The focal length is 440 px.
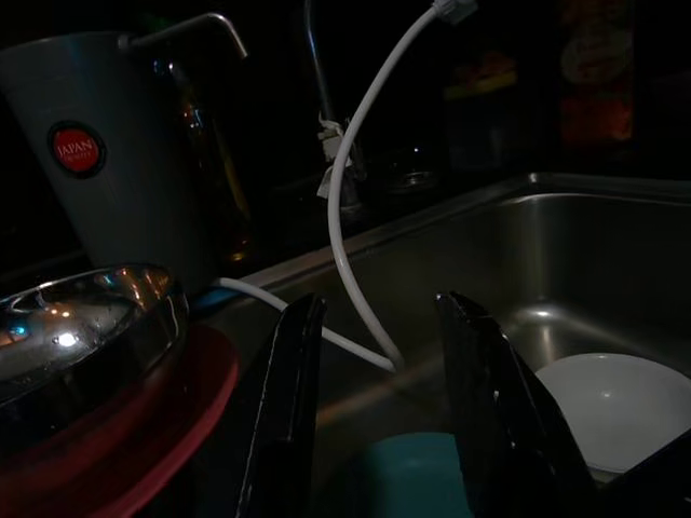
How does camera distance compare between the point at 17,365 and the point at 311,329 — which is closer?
the point at 311,329

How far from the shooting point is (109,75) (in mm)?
351

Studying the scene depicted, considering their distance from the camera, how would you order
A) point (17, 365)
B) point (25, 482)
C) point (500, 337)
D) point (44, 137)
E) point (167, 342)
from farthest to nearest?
point (44, 137) → point (17, 365) → point (167, 342) → point (25, 482) → point (500, 337)

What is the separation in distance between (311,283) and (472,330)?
41.1cm

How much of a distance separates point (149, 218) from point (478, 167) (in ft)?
1.432

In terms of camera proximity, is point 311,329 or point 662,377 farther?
point 662,377

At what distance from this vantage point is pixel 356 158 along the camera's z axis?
50.3 cm

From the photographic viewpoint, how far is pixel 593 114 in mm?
570

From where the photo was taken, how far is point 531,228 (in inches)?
22.75

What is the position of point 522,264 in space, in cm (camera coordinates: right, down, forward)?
(23.1, 1.1, 58.5)

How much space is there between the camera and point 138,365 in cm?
19.2

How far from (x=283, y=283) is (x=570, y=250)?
367 mm

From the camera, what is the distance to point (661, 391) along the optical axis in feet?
1.406

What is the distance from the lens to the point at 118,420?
0.187 meters

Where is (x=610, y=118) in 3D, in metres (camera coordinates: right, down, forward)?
(0.338, -0.179, 0.563)

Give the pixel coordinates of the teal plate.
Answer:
(416,475)

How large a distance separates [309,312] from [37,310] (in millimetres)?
257

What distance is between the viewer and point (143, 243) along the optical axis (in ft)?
1.286
